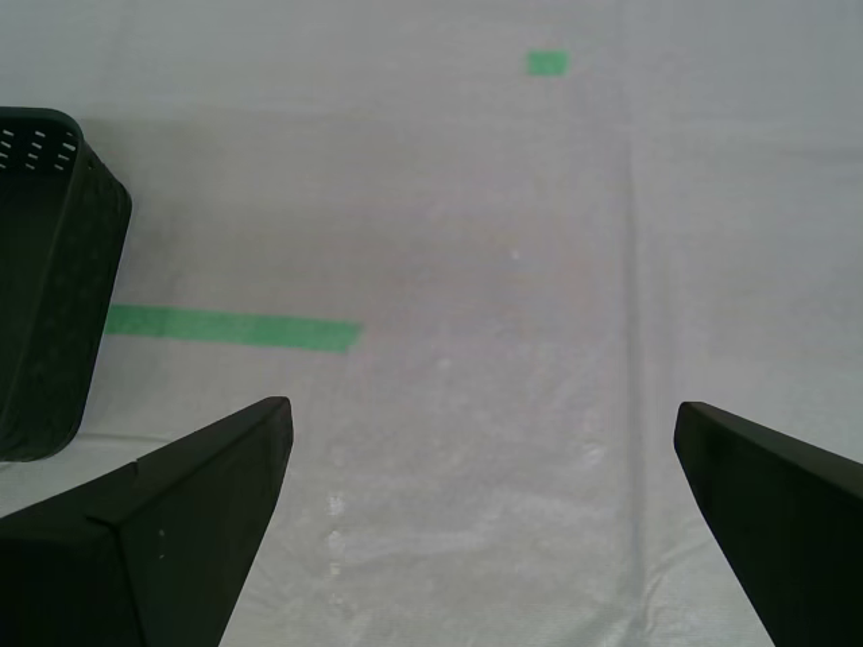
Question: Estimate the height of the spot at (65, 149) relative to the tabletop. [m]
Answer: 0.029

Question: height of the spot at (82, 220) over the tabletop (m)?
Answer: 0.044

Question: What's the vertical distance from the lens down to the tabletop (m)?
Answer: 0.299

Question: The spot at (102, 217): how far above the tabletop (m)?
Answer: 0.028

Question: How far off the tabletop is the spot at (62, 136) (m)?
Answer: 0.041

